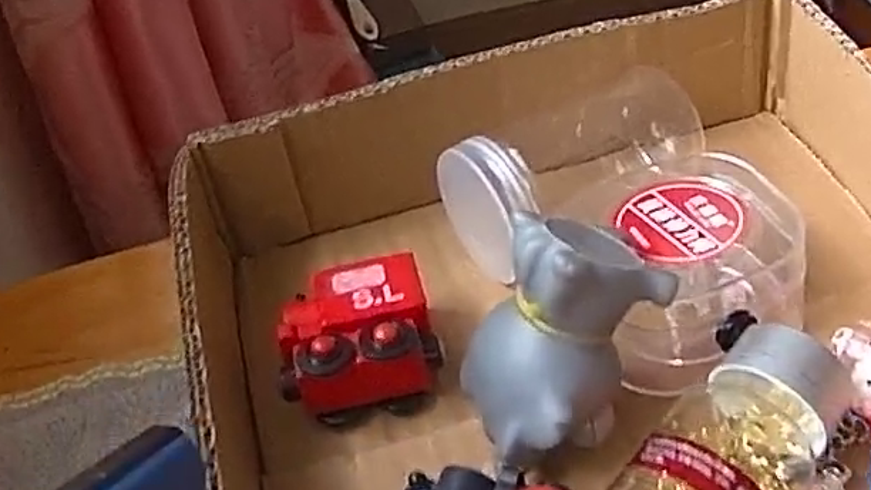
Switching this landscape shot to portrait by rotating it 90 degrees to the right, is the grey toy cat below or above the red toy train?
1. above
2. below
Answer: 2
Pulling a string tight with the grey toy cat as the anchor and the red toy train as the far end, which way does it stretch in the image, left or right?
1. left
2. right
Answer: 1
